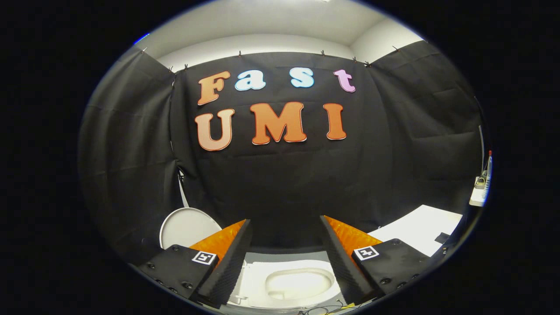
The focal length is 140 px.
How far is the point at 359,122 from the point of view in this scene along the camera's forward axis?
109.4cm

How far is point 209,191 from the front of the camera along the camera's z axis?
3.727 feet

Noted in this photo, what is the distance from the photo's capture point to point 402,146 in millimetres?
983

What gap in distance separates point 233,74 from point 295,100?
0.670 meters

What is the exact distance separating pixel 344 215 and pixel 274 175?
760 millimetres

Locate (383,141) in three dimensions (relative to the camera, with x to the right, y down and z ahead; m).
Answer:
(0.917, -0.234, 1.093)

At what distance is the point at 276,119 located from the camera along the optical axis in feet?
3.383

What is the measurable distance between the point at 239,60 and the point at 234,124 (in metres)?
0.856

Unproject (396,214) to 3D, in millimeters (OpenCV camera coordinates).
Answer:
(1145, 593, 1036)

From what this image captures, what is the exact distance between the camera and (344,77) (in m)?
1.109

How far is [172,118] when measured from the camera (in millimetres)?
915

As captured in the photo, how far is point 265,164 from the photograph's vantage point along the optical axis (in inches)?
41.70

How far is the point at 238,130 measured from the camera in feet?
3.368

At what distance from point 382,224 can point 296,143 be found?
52.28 inches

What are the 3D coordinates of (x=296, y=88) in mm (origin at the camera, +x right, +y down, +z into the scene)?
(102, -728, 1052)

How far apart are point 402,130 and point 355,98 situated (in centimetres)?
56.4

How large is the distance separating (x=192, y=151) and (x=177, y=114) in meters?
0.416

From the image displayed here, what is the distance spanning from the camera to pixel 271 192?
3.597 ft
